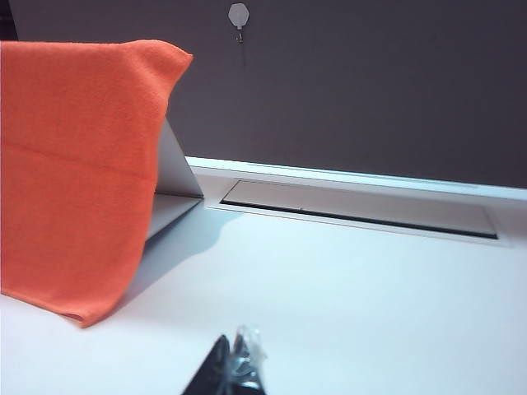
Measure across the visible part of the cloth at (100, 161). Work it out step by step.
True span ~ 25.0 cm
Endpoints: (100, 44), (100, 320)
Span in pixels = 320 - 44 = 276 px
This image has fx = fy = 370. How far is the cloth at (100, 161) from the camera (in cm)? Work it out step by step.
Distance = focal length * true span / span in pixels = 370 * 25.0 / 276 = 33.5 cm
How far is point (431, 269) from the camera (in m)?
0.408
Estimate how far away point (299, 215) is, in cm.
52.0
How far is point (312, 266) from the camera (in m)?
0.411
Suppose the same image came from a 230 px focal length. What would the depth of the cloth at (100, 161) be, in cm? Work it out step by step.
Distance = focal length * true span / span in pixels = 230 * 25.0 / 276 = 20.8 cm
